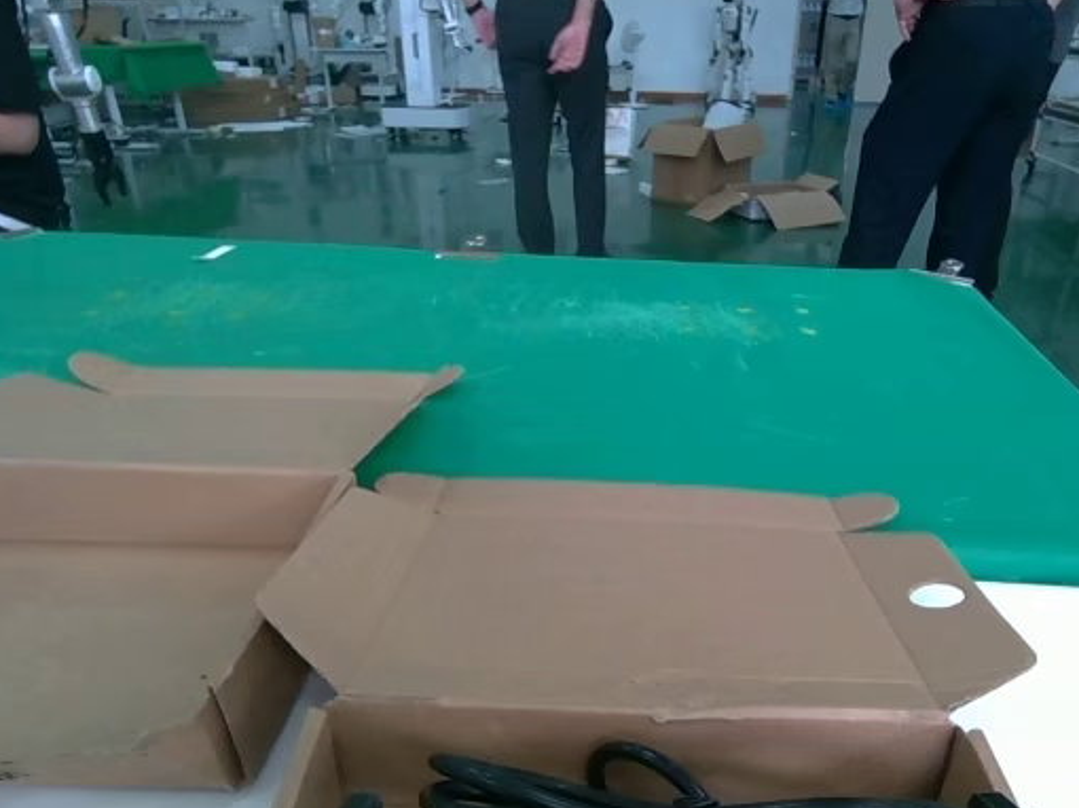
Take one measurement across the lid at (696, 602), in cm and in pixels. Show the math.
True size ≈ 31.6 cm
Edges: (270, 584), (999, 616)
Apparent size = √((999 − 270)² + (616 − 584)²) = 730 px
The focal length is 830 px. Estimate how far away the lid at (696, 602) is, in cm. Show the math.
Distance from the camera = focal length × true size ÷ apparent size = 830 × 31.6 ÷ 730 = 35.9 cm
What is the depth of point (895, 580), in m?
0.41
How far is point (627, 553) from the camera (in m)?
0.43
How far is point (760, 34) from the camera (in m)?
6.36
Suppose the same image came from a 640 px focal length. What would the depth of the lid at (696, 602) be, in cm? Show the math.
Distance from the camera = focal length × true size ÷ apparent size = 640 × 31.6 ÷ 730 = 27.7 cm
